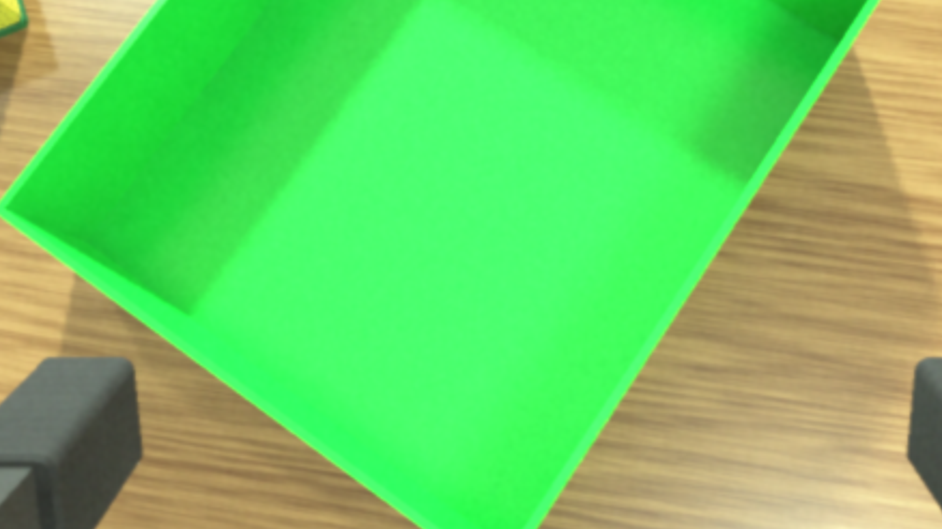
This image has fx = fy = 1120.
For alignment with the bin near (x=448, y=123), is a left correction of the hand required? Yes.
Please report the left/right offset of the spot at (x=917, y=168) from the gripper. Right: 14.8 cm.
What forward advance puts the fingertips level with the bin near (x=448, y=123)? 31.4 cm.
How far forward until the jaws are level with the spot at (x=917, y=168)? 29.7 cm.
